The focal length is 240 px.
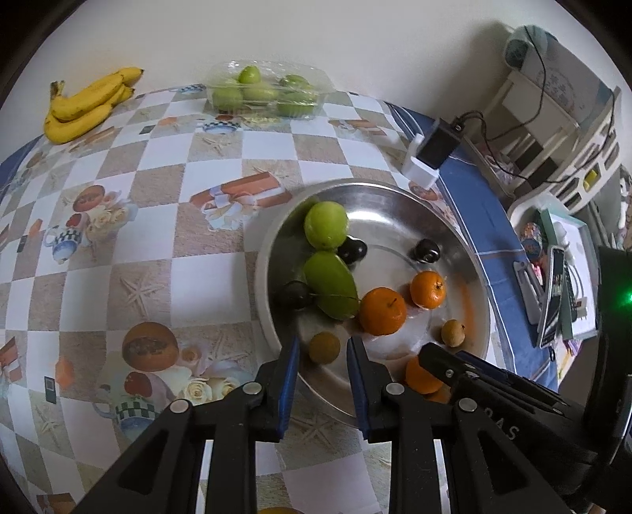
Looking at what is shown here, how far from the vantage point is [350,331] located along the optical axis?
19.8 cm

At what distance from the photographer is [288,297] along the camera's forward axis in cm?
16.7

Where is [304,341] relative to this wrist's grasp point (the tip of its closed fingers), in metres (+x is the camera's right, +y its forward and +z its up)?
(-0.012, 0.052, -0.014)

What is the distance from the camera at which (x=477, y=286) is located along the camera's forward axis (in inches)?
8.87

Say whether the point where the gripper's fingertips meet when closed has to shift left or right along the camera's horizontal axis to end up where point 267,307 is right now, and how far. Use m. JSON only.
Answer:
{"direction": "left", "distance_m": 0.034}

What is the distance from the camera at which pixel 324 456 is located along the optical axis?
151 mm

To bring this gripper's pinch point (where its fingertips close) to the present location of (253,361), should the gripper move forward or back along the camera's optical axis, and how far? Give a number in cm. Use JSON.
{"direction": "forward", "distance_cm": 3.9}

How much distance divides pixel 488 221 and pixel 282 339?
0.390 metres

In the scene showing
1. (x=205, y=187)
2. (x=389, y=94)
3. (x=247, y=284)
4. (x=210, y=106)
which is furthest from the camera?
(x=389, y=94)

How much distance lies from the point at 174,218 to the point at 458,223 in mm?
359

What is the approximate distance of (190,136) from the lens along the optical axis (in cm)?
24.0

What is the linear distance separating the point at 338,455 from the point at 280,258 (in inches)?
6.48

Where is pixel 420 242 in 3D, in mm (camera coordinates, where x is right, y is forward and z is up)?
(108, 242, 38)

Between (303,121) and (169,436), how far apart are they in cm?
37.7

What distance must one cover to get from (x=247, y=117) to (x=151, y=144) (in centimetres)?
14.1

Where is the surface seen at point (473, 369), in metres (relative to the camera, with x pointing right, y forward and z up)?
(0.087, 0.110, -0.051)

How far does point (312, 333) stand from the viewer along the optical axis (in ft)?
0.618

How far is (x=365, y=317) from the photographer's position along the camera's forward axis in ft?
0.599

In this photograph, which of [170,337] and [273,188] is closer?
[170,337]

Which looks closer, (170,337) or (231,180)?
(170,337)

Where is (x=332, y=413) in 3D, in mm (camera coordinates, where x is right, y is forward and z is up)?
(8, 139, -87)

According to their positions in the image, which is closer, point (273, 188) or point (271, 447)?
point (271, 447)

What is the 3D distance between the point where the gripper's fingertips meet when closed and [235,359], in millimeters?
77

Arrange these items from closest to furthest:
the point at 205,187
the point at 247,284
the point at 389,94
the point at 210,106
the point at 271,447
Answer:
the point at 271,447
the point at 247,284
the point at 205,187
the point at 210,106
the point at 389,94

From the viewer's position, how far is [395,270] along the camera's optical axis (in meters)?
0.237

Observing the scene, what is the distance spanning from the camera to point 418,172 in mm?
298

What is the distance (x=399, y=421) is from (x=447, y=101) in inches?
26.26
